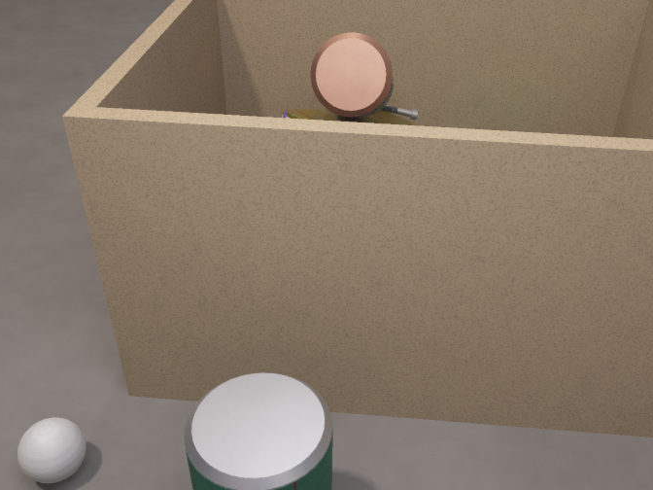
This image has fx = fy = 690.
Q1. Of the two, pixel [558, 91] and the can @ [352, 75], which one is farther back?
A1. Pixel [558, 91].

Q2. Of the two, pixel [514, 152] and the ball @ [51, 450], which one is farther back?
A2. The ball @ [51, 450].

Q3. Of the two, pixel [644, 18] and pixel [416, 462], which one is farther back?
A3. Pixel [644, 18].

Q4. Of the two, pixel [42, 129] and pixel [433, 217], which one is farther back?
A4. Pixel [42, 129].

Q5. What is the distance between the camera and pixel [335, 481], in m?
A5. 0.446 meters.

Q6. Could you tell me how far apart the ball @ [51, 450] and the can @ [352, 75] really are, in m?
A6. 0.296 meters.

